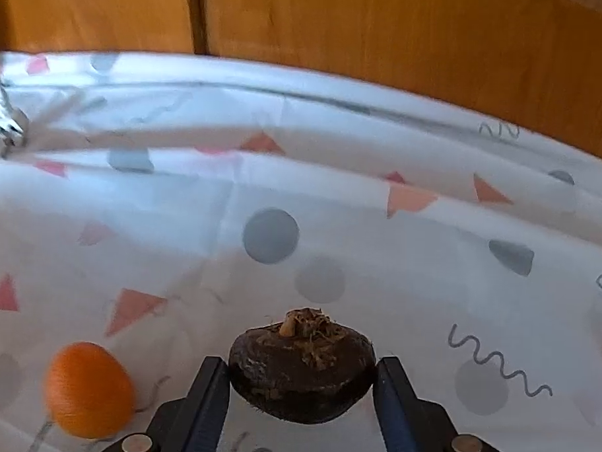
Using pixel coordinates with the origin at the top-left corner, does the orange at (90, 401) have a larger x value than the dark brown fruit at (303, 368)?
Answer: no
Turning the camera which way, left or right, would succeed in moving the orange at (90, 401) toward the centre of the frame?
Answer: left
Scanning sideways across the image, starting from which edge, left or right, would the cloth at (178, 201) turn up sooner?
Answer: left
